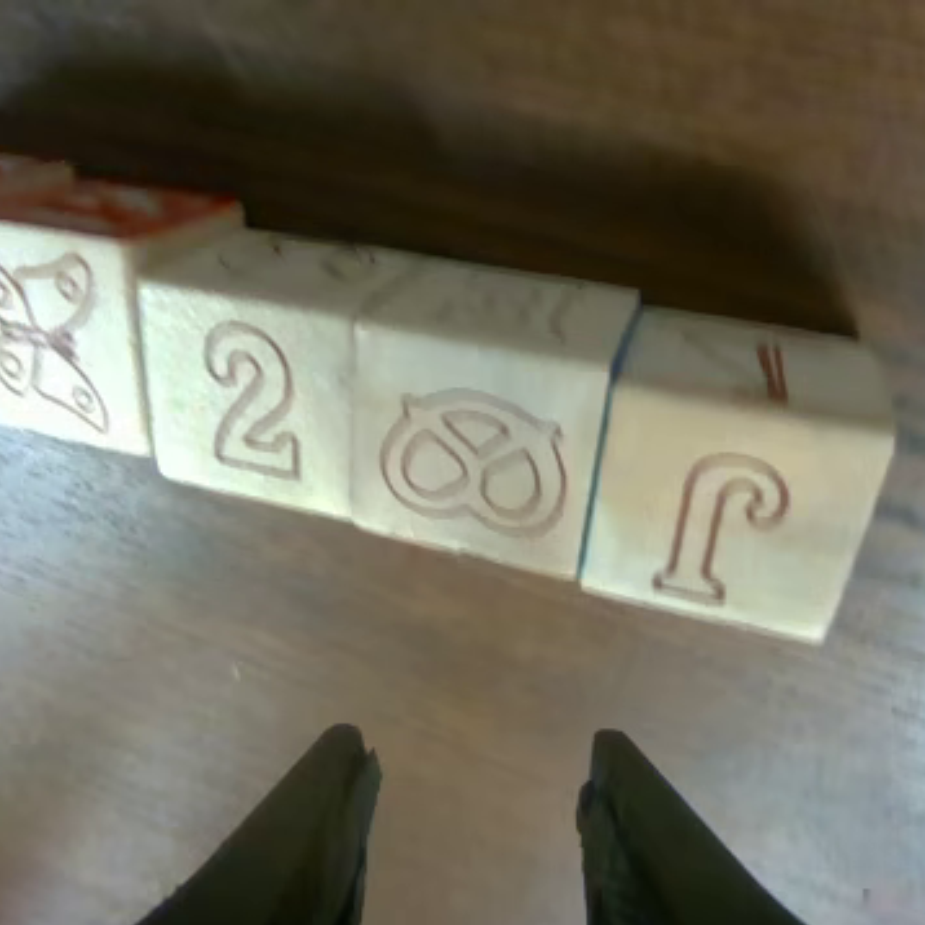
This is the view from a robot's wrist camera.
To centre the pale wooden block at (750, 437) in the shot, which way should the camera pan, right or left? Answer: Right.
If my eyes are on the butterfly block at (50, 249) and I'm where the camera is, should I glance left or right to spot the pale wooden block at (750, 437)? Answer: Right.
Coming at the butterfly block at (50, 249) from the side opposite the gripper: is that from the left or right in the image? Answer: Left.
